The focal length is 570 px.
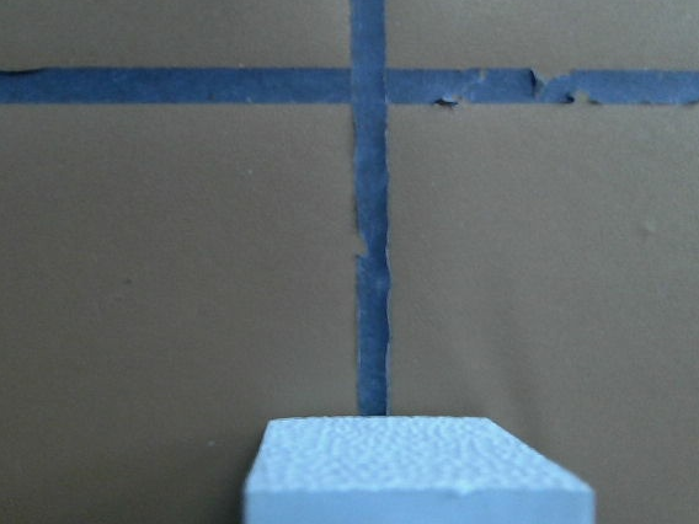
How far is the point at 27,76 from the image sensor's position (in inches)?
5.93

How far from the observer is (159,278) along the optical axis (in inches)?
6.04

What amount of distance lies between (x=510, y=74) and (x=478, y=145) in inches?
0.88

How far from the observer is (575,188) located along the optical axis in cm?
16.4

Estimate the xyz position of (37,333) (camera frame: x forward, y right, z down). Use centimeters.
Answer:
(15.0, -8.4, 1.9)

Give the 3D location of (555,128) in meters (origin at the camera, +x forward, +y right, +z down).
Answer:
(0.164, 0.059, -0.038)

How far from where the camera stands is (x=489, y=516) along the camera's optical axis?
0.335ft

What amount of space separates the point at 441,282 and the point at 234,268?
0.058 meters

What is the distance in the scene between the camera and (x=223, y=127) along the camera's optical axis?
0.510 feet

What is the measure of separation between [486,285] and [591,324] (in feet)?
0.106

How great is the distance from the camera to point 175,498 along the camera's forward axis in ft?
0.502

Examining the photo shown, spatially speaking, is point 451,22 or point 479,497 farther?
point 451,22

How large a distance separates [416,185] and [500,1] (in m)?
0.057

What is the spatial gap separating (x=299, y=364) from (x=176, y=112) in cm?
7.7

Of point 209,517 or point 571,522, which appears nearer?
point 571,522

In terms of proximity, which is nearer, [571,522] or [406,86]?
[571,522]

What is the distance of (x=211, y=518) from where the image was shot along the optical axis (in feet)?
0.505

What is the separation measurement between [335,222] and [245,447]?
67 millimetres

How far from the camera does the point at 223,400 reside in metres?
0.155

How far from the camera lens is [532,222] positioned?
0.163 meters

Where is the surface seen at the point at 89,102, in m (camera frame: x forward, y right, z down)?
(0.152, -0.070, -0.043)
